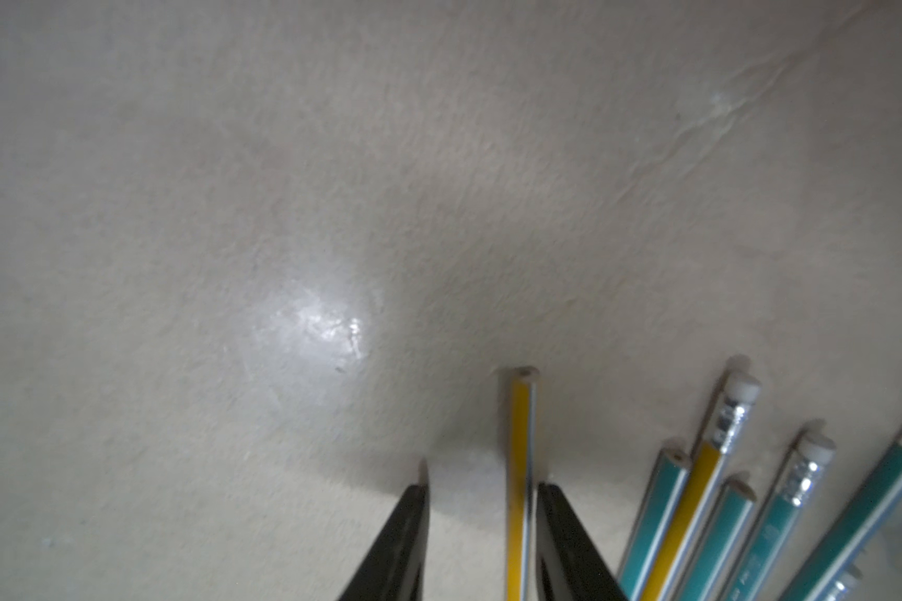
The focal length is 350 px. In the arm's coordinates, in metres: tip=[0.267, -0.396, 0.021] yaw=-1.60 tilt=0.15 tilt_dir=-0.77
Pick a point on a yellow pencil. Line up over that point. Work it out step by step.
Yellow pencil: at (524, 381)
Where the gripper would land: (487, 497)
Gap right in the picture ≈ 0.009 m
Gap up in the picture ≈ 0.035 m
Picture right, in the arm's axes = (cos(yaw), sin(yaw)) = (cos(-1.60), sin(-1.60)) = (-0.029, -1.000)
Picture up, in the arm's axes = (-sin(yaw), cos(yaw)) = (1.000, -0.029)
Move = gap right × picture right + gap up × picture up = 0.009 × (-0.029, -1.000) + 0.035 × (1.000, -0.029) = (0.035, -0.010) m
Target = tip + move = (0.267, -0.396) + (0.035, -0.010) = (0.302, -0.406) m
Distance to move = √(0.035² + (-0.010)²) = 0.036 m
Lined up before the move (within 0.02 m)? 0.036 ≥ 0.02, so no
